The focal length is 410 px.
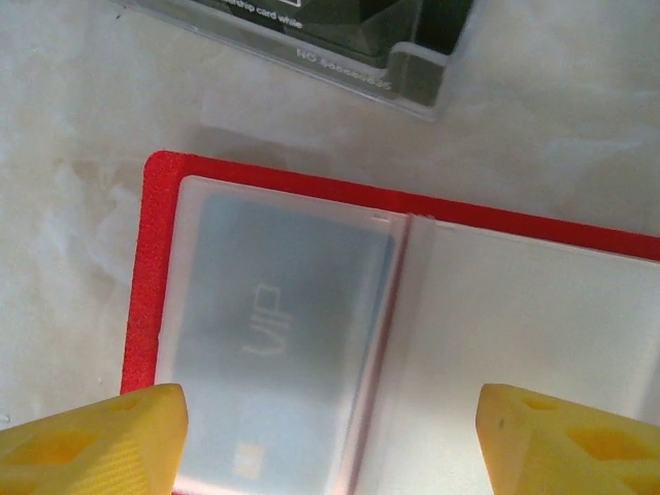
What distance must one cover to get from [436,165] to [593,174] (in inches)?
1.56

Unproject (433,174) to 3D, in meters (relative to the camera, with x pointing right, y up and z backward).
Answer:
(0.029, 0.021, -0.112)

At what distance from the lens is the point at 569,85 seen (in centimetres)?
10.3

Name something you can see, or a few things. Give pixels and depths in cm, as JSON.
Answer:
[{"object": "pale blue-grey card", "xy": [279, 341], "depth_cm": 11.4}]

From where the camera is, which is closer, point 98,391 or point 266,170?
point 266,170

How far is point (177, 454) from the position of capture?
89mm

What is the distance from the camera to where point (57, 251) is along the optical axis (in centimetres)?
14.0

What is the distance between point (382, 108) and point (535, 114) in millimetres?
40

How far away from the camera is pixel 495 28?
10.5 centimetres

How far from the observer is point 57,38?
0.131 meters

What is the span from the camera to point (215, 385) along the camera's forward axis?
0.389 ft

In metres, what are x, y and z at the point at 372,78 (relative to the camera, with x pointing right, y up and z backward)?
(0.011, 0.045, -0.106)

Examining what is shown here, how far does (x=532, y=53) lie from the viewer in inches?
4.08

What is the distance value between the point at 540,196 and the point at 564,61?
0.113ft

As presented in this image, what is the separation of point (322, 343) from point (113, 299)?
0.251 ft

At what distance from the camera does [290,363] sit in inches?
4.48

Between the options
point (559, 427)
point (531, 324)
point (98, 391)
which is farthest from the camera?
point (98, 391)

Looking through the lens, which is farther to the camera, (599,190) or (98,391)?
(98,391)
